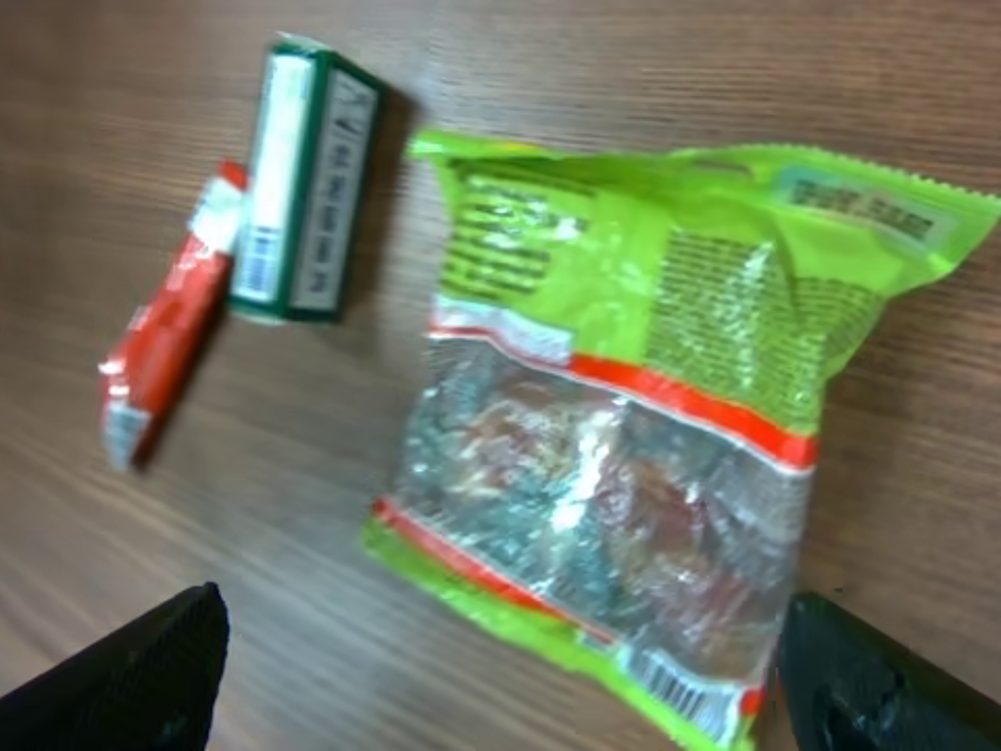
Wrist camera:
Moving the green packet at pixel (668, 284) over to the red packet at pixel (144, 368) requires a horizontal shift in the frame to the left.
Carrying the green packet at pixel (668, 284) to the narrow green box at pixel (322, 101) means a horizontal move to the left in the frame.
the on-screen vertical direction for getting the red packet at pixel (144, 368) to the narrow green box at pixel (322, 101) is up
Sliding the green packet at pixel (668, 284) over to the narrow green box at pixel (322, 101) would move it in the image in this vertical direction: up.
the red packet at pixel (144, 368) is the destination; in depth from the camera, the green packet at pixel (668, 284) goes farther
